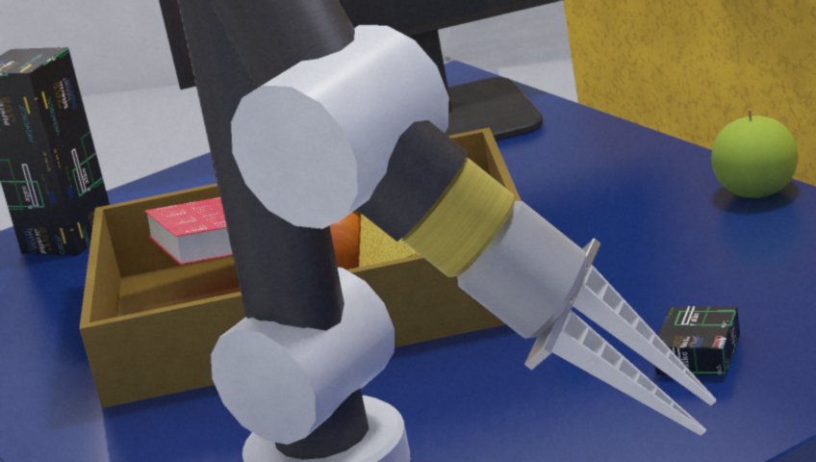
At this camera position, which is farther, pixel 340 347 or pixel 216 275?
pixel 216 275

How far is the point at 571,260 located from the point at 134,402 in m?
0.536

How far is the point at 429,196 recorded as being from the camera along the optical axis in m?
1.088

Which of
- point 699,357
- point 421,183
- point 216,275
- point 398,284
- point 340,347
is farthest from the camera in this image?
point 216,275

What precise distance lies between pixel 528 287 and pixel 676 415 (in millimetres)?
127

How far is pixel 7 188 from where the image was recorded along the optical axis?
183.2 cm

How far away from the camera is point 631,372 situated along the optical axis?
3.707ft

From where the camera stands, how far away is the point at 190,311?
150.4 centimetres

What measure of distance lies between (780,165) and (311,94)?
70.4 cm

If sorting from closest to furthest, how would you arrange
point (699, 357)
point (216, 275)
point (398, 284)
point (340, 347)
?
1. point (340, 347)
2. point (699, 357)
3. point (398, 284)
4. point (216, 275)

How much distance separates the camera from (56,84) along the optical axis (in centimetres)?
179.6

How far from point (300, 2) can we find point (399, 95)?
86 mm

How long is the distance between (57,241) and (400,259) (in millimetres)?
473

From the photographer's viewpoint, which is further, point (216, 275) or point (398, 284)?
point (216, 275)

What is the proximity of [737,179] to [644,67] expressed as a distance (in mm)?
524

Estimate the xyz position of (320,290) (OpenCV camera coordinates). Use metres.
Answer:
(-0.060, 0.041, 1.279)

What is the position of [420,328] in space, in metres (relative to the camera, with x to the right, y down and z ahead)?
(0.010, 0.081, 1.532)

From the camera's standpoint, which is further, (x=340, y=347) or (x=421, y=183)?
(x=340, y=347)

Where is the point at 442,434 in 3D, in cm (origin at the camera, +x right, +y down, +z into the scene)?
(2.6, 15.4, 139.4)

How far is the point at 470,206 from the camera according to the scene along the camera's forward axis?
1.095 m

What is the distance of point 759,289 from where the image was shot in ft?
4.977

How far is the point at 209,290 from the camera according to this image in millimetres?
1698

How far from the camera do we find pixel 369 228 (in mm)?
1617
